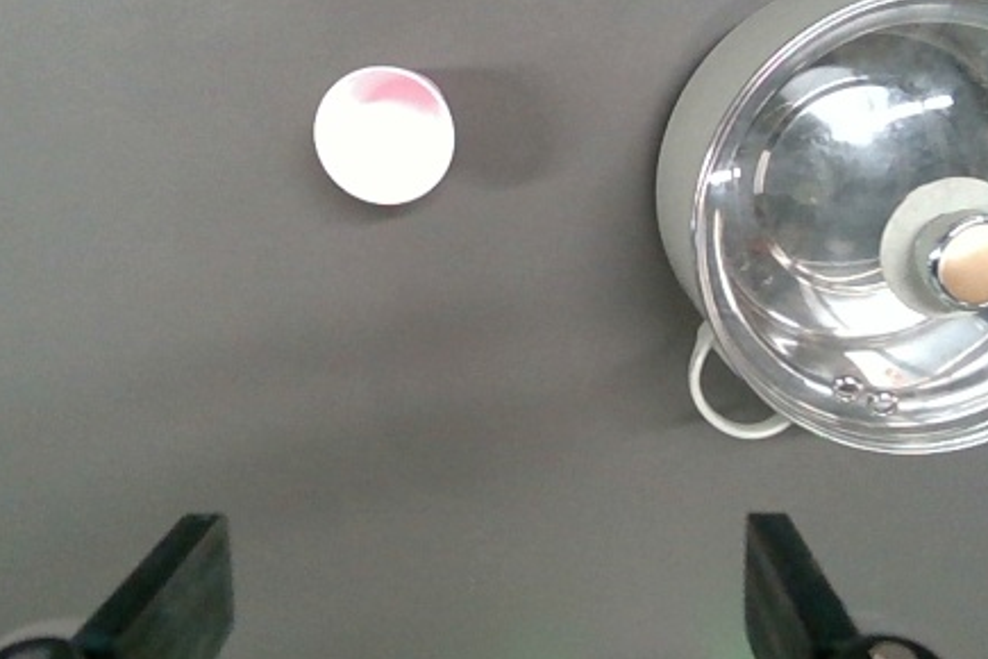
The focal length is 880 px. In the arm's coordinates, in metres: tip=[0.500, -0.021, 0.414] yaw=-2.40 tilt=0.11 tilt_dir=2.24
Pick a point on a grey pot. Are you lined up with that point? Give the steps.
Grey pot: at (687, 164)
Spot straight below the gripper: (510, 181)
Error right in the image ≈ 0.099 m
Error up in the image ≈ 0.023 m
Image right, in the arm's axes = (cos(yaw), sin(yaw)) = (cos(-2.40), sin(-2.40)) = (-0.737, -0.675)
Image up, in the arm's axes = (-sin(yaw), cos(yaw)) = (0.675, -0.737)
Move = error right × image right + error up × image up = 0.099 × (-0.737, -0.675) + 0.023 × (0.675, -0.737) = (-0.057, -0.084) m
New position = tip + move = (0.500, -0.021) + (-0.057, -0.084) = (0.443, -0.105) m
Distance to move = √((-0.057)² + (-0.084)²) = 0.102 m
Lined up (within 0.02 m)? 0.102 ≥ 0.02, so no
